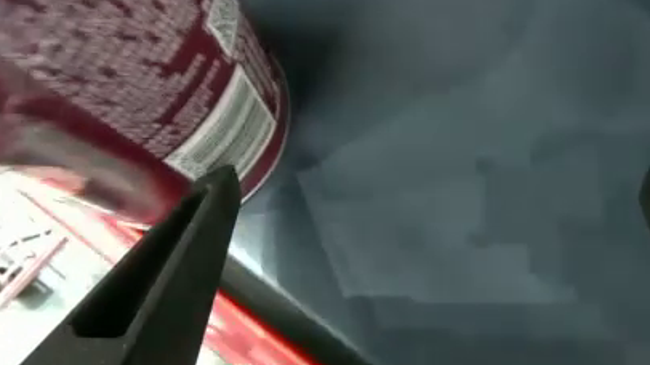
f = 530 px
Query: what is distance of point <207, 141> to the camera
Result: about 12.3 centimeters
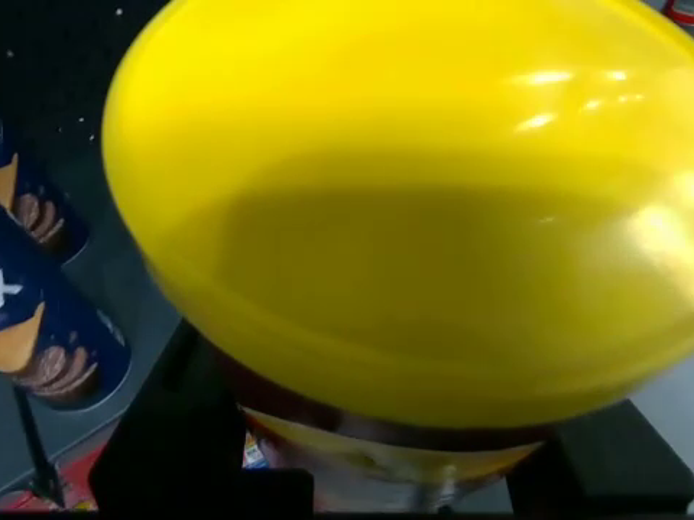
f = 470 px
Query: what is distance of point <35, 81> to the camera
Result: about 40.6 centimeters
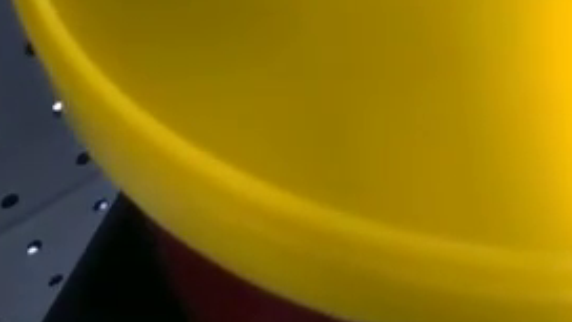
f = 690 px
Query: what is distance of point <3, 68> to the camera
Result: about 20.0 centimeters
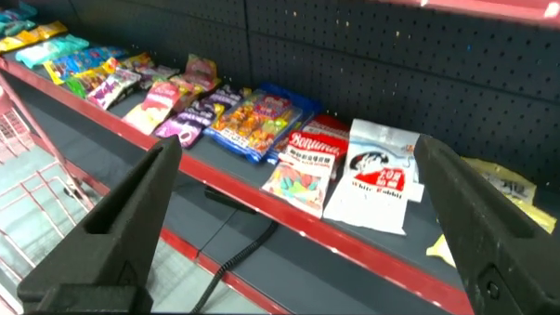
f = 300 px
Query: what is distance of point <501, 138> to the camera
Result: about 59.4 centimeters
